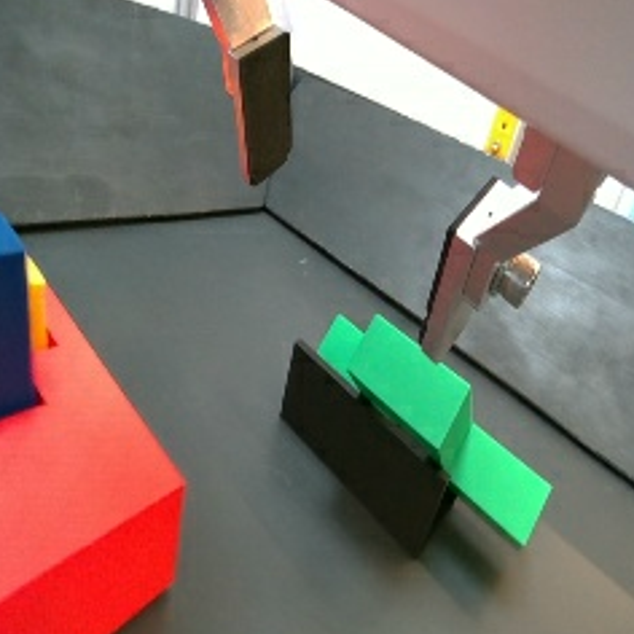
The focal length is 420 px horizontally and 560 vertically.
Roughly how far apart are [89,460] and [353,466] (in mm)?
157

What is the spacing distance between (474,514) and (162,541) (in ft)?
0.700

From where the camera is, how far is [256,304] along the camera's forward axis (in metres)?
0.420

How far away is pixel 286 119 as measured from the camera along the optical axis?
15.6cm

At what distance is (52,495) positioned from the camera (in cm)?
15.5

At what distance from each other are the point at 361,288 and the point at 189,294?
8.41 inches

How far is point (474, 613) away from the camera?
23.6 centimetres

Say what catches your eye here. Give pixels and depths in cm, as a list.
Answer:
- fixture (355, 452): 26.9 cm
- red slab (76, 517): 15.1 cm

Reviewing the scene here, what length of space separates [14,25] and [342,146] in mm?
391

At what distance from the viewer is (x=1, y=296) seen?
0.157 meters

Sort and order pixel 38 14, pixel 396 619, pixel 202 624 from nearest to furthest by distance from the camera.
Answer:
1. pixel 202 624
2. pixel 396 619
3. pixel 38 14

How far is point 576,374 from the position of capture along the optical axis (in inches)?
16.34

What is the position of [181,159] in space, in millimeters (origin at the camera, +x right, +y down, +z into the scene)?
(-168, -147, 523)

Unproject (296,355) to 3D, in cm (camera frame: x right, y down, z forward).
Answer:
(-1.4, 2.0, 29.0)

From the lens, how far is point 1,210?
1.234ft

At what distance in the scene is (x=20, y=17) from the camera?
16.20 inches

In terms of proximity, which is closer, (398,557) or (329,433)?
(398,557)

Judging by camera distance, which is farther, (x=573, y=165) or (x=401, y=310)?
(x=401, y=310)
